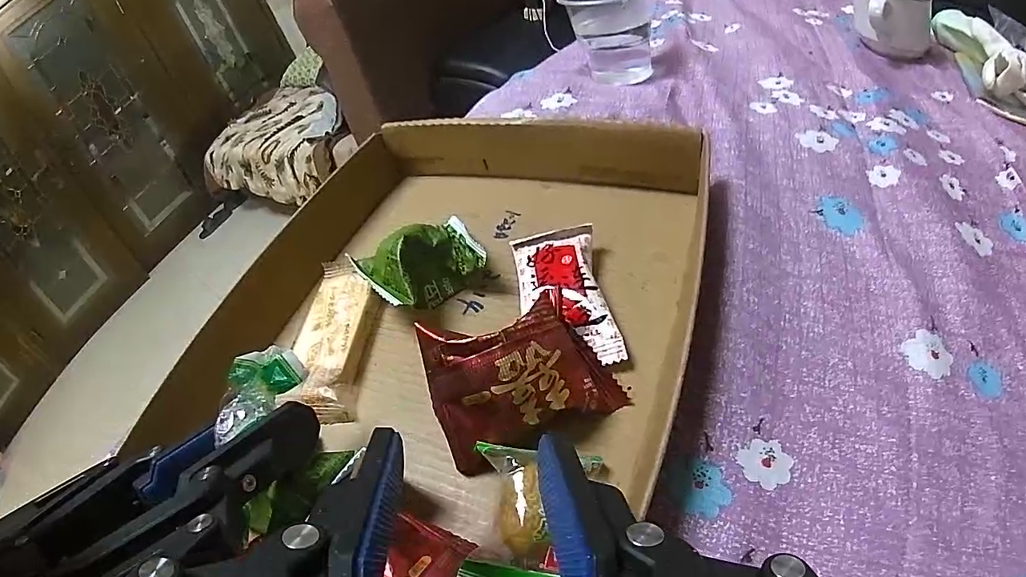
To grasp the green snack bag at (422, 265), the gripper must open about 0.05 m.
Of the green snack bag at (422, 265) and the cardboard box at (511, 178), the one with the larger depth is the cardboard box.
